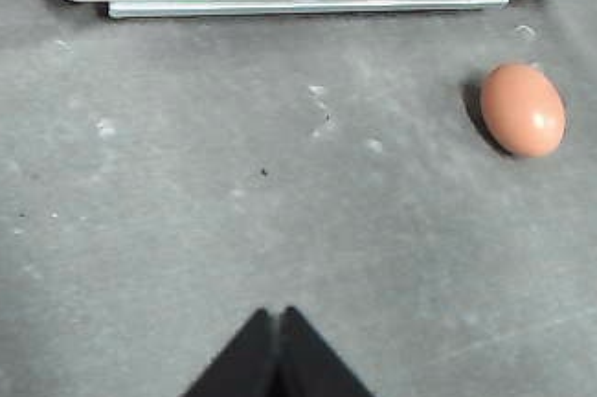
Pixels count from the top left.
Please report the distance between the lens and the egg at column 524, row 111. I need it in cm. Round it. Tell me briefly.
Roughly 48cm from the viewpoint.

What's the egg at column 524, row 111's width, in cm? Round it. Tell me briefly.
About 6cm across.

